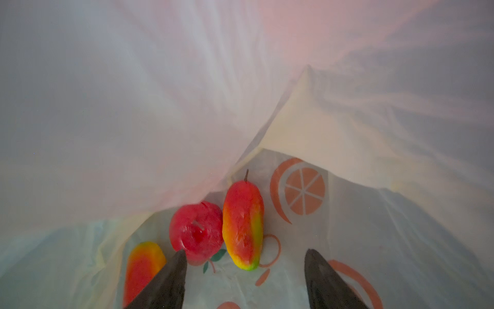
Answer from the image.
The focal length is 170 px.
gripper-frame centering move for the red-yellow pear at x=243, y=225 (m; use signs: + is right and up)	(-0.003, -0.051)
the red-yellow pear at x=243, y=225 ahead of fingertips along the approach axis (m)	0.070
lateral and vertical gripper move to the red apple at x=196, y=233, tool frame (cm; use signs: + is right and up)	(-5.5, -7.0)
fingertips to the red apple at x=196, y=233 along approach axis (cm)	7.7
